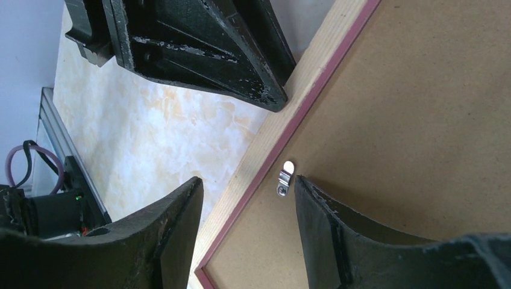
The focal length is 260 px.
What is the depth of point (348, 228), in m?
0.077
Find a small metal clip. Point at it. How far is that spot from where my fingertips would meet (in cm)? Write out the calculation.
Where the fingertips would meet: pixel (248, 182), depth ≈ 14.9 cm
Small metal clip: pixel (286, 173), depth ≈ 15.8 cm
Forward = object depth − fingertip depth = 15.8 − 14.9 = 0.9 cm
Right of the fingertips ≈ 2.3 cm
Down from the fingertips ≈ -0.4 cm
Distance = √(forward² + right² + down²) = √(0.9² + 2.3² + (-0.4)²) = 2.5 cm
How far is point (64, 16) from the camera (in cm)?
44.6
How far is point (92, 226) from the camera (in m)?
0.373
